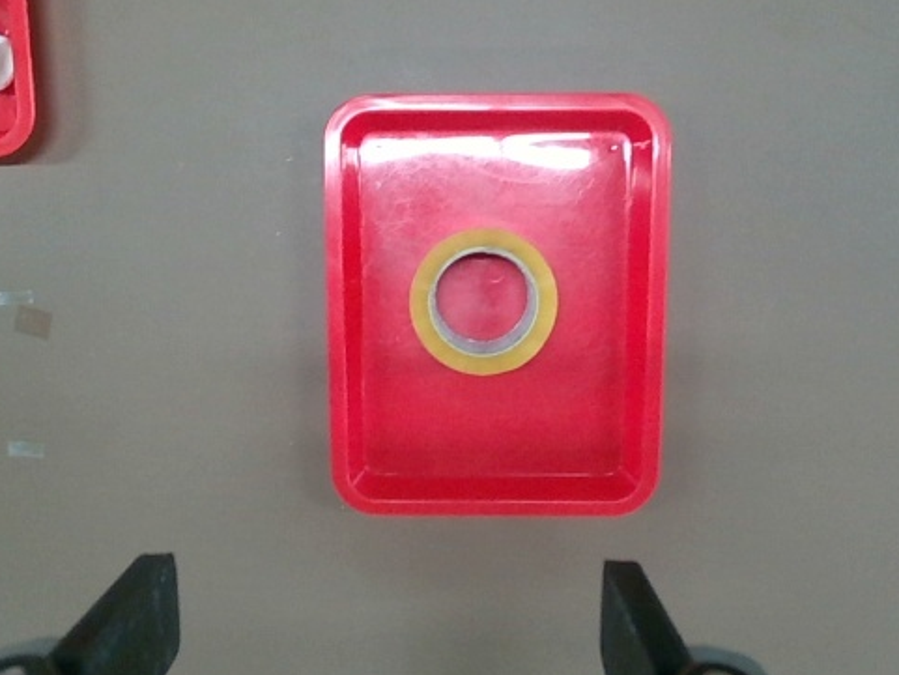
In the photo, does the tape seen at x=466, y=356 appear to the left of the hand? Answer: No
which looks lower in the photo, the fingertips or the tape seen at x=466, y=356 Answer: The fingertips
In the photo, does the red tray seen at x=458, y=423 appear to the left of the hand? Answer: No
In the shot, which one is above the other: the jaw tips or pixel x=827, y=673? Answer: The jaw tips
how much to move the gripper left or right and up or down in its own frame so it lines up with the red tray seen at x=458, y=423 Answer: Right: 0.028 m, down: 0.084 m
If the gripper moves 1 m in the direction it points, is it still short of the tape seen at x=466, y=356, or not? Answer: No
